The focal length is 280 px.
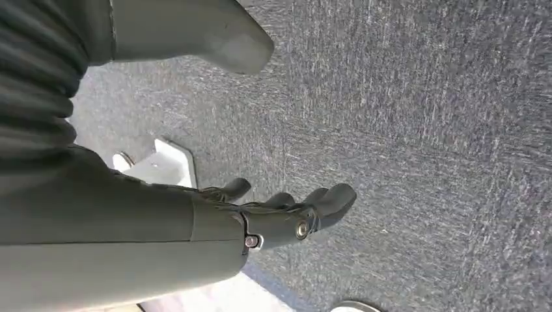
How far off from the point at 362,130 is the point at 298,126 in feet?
0.651

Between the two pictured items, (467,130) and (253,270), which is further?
(253,270)

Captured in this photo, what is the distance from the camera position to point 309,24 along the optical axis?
68.5cm

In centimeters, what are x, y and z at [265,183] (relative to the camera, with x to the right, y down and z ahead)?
(-3.9, 9.2, 101.1)

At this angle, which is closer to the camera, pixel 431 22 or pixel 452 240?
pixel 431 22

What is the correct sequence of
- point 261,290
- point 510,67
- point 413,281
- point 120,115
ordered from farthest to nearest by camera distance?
point 120,115
point 261,290
point 413,281
point 510,67

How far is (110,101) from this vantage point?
5.902ft

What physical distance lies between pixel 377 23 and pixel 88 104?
2300 mm

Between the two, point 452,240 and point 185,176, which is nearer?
point 452,240

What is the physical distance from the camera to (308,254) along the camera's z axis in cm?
98.7

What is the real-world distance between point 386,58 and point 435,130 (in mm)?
183

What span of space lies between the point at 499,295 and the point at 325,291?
52.5cm

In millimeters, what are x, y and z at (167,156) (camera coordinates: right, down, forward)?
(-551, -8, 1427)

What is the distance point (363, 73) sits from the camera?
0.636 metres

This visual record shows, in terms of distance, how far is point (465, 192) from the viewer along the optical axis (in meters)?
0.577

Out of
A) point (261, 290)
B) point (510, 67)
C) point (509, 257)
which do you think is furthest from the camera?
point (261, 290)

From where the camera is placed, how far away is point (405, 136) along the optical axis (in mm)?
621

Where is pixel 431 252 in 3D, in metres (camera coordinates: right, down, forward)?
(0.374, 0.228, 0.671)

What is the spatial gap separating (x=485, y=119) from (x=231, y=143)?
0.787 meters

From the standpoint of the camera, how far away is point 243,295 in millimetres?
1441

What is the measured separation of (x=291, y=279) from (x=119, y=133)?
4.984ft

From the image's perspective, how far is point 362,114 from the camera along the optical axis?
2.203ft

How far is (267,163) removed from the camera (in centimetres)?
96.5
